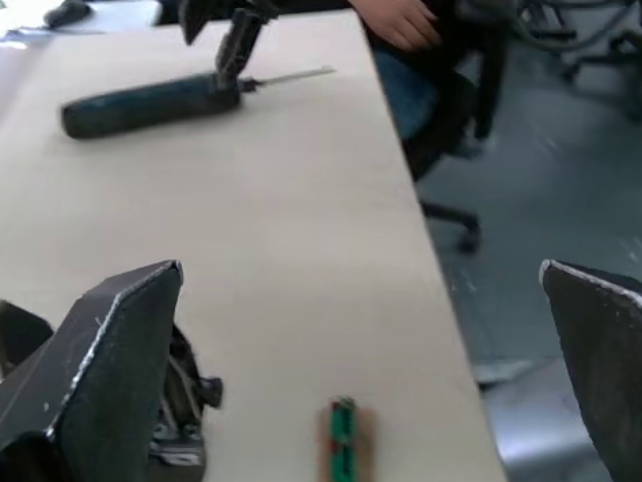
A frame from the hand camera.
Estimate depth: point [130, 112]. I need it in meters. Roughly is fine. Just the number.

0.51

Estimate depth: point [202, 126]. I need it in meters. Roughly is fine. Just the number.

0.50

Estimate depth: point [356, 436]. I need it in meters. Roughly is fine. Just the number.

0.28

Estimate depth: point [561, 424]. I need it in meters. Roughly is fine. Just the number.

0.44

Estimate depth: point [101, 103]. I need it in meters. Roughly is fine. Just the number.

0.50

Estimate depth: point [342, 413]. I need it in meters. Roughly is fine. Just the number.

0.28

